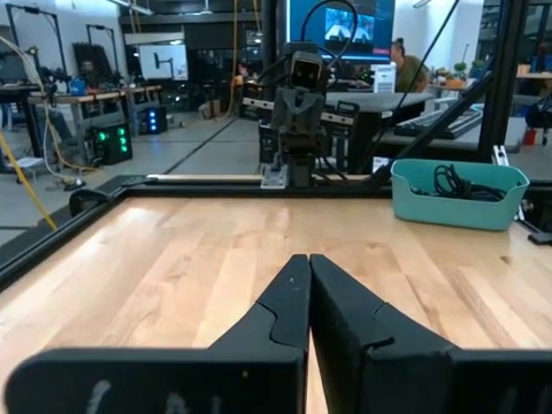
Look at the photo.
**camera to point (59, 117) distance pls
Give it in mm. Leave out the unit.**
4280

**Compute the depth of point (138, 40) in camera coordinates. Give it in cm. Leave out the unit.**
540.8

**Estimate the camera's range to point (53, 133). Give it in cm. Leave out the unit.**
410.0

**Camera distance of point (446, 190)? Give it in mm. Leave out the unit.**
648

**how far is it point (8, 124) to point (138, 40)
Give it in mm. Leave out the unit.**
2134

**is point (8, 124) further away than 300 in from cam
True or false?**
false

